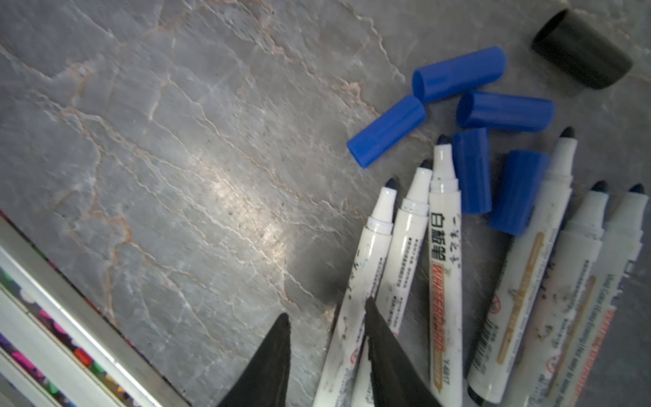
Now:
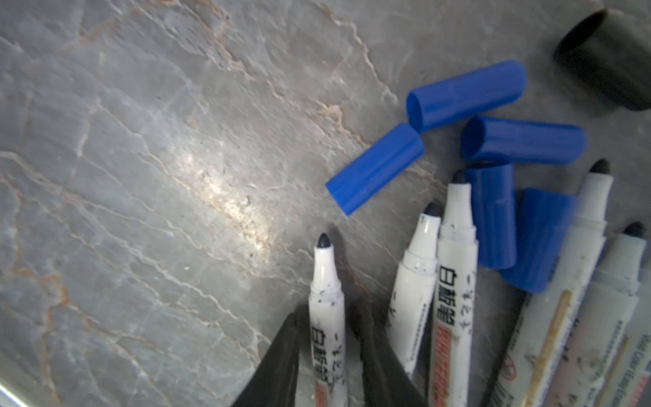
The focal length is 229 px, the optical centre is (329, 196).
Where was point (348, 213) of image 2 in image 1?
[363, 166]
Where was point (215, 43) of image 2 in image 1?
[262, 32]
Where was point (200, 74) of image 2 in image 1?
[249, 56]
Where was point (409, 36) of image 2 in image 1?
[414, 29]
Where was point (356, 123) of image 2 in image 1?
[371, 97]
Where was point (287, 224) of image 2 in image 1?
[312, 178]
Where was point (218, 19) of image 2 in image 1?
[266, 14]
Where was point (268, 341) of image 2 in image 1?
[292, 279]
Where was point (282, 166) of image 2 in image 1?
[311, 131]
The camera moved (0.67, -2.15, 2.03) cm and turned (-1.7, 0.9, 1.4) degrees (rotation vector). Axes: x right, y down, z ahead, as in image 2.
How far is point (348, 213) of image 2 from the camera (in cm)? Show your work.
In image 1: (363, 166)
Lens distortion: small
Without the rotation = (363, 166) rotated by (1.7, -0.9, -1.4) degrees = (359, 158)
Parallax in y = 158 - 213 = -55 px
Pixels from centre = 158 - 196 = -38 px
Depth = (focal length * move down - pixels from centre * move ahead) / parallax = (229 * (-2.15) - (-38) * 2.03) / (-55) = (-492.35 - (-77.14)) / (-55) = -415.21 / (-55) = 7.5 cm
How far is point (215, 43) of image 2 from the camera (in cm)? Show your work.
In image 1: (262, 32)
Lens distortion: small, but non-square pixels can throw off triangulation
Estimated depth: about 8.2 cm
